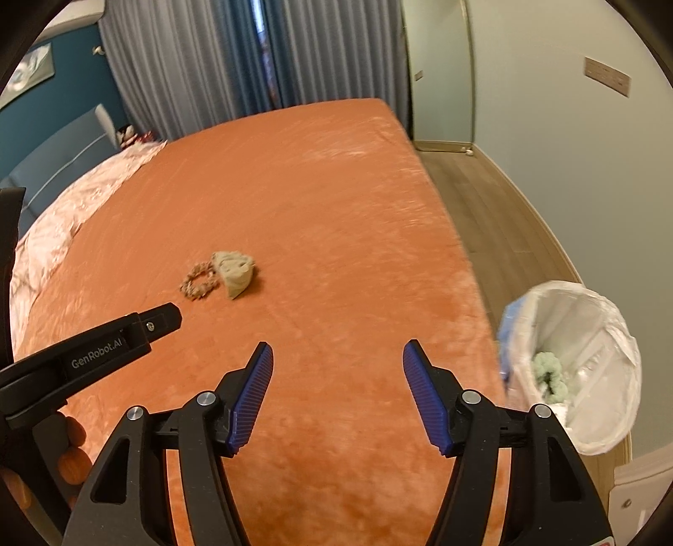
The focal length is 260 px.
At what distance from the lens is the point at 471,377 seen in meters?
0.26

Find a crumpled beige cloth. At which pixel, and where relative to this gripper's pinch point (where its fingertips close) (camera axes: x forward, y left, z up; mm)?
[234, 269], offset (232, 153, 55)

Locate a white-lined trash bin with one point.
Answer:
(581, 370)

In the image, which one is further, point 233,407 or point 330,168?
point 330,168

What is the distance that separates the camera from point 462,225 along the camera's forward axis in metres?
1.14

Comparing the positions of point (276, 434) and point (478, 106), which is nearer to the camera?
point (276, 434)

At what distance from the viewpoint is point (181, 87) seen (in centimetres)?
131.9

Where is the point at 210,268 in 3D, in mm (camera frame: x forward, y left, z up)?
(415, 223, 24)

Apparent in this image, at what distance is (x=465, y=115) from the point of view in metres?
1.52

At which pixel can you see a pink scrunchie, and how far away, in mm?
(200, 284), 388 mm

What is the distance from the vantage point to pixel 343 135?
755mm

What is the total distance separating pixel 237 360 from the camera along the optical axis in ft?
1.00

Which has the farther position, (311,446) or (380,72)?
(380,72)

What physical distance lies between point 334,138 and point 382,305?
0.65m

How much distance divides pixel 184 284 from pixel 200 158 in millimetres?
758

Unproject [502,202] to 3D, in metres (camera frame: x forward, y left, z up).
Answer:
(1.238, -0.940, 0.461)

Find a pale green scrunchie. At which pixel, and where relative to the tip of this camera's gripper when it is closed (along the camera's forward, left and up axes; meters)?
(549,368), offset (0.184, -0.353, -0.108)

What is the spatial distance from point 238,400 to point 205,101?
2.24 metres

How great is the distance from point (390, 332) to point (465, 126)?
6.653 feet

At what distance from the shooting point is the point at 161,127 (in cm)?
154.1

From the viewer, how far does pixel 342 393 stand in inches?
10.48
